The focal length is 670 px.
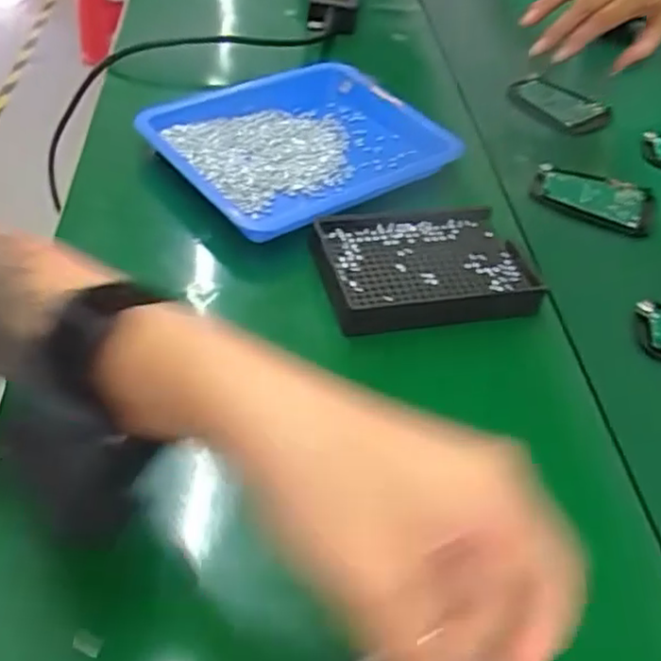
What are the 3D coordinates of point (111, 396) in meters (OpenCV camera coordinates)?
(-0.076, 0.023, 0.229)

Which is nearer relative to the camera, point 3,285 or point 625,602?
point 3,285

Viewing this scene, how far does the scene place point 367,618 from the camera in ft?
0.592

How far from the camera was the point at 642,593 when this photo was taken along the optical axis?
0.589m

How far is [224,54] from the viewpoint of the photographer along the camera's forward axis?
647 mm

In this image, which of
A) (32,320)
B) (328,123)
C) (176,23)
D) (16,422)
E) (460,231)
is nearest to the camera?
(32,320)

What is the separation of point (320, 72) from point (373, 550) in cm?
51.2

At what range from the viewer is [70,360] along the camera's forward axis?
246mm

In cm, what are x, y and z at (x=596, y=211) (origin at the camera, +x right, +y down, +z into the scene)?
(21.3, -9.7, 56.0)

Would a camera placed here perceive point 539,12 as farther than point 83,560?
Yes

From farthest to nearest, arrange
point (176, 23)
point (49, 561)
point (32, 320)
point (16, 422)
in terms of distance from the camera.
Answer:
1. point (176, 23)
2. point (49, 561)
3. point (16, 422)
4. point (32, 320)

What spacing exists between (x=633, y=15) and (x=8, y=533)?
2.266 ft

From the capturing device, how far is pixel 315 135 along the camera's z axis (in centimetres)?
57.1

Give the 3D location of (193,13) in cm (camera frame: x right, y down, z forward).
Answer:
(-17.6, -40.2, 84.5)

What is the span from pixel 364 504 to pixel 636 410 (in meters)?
0.455

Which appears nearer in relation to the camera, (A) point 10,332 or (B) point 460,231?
(A) point 10,332

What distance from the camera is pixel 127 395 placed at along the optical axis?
226 millimetres

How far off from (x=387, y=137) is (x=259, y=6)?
33.6cm

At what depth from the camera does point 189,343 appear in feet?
0.706

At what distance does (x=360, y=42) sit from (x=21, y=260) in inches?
23.70

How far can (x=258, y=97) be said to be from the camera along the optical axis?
1.914ft

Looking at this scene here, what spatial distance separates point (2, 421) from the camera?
32.4 cm

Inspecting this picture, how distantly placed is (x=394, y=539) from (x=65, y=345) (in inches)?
5.53
